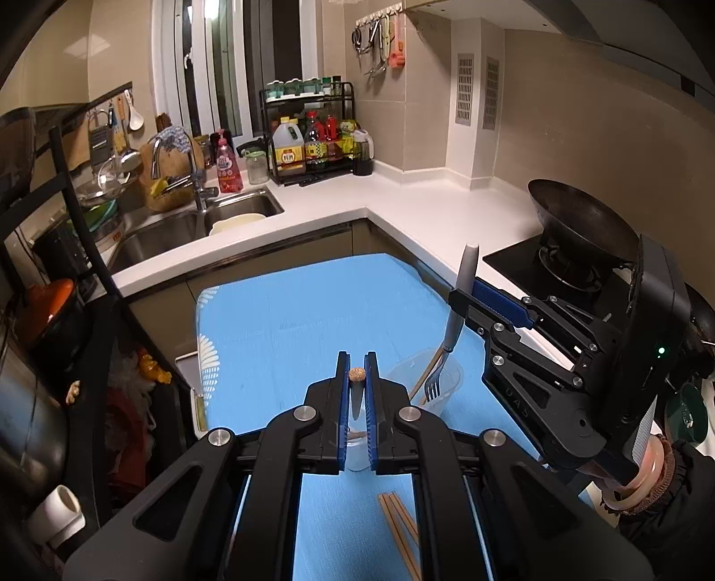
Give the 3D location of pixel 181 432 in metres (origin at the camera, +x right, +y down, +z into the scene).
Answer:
(-0.546, 0.437, 0.635)

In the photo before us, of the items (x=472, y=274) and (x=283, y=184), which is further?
(x=283, y=184)

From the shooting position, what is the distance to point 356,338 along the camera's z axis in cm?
50.1

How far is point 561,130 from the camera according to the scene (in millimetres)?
618

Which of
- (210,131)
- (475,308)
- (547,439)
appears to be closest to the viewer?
(547,439)

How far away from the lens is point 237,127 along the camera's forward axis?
1.02m

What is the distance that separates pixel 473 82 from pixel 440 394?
100.9 centimetres

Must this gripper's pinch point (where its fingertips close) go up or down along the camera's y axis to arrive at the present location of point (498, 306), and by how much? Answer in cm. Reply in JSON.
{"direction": "up", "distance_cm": 2.3}

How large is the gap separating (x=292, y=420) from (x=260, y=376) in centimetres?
42.0

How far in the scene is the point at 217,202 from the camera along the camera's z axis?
0.99 meters

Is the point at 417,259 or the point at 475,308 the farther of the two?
the point at 417,259

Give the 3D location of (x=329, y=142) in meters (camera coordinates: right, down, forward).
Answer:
(-0.124, -0.635, 1.056)

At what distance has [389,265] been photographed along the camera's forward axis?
0.66 meters

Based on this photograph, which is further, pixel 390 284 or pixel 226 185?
pixel 226 185

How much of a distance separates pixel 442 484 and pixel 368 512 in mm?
336

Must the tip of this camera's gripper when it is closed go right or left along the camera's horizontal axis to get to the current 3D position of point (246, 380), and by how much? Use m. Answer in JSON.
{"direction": "left", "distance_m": 0.196}

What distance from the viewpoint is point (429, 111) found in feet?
2.73

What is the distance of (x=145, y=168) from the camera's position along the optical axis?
0.79 metres

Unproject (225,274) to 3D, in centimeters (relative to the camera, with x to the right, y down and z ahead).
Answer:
(-38.5, -4.8, 73.3)

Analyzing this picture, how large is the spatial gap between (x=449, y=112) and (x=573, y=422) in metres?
1.11

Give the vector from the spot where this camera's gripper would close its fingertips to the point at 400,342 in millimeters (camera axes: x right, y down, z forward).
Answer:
(78, 59, 362)

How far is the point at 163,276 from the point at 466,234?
0.85 metres

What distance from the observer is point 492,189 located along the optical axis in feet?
3.26

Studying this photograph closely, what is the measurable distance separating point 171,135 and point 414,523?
1.17m

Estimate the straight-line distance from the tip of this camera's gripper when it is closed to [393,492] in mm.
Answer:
291

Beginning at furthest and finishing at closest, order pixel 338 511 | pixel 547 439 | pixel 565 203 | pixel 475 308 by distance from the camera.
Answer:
1. pixel 565 203
2. pixel 338 511
3. pixel 475 308
4. pixel 547 439

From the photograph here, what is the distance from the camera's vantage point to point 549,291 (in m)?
0.51
